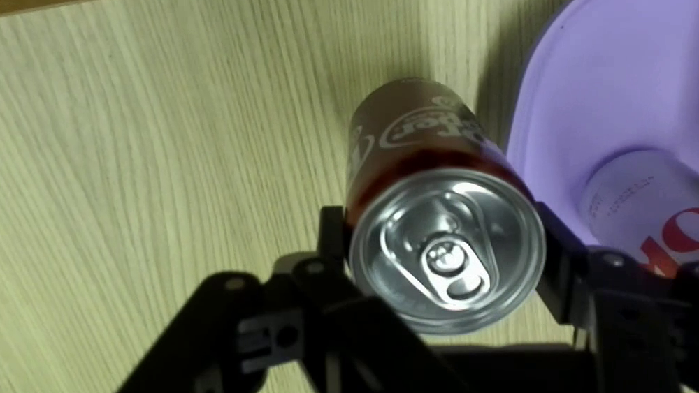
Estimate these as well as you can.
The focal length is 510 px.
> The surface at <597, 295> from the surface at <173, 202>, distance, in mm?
approximately 236 mm
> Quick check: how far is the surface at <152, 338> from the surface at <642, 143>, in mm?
approximately 311 mm
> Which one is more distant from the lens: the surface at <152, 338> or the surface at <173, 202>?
the surface at <152, 338>
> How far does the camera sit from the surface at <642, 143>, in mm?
approximately 271 mm
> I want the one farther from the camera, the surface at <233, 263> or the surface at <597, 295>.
the surface at <233, 263>
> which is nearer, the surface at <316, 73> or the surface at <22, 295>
the surface at <316, 73>
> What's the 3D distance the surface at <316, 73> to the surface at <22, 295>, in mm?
approximately 229 mm
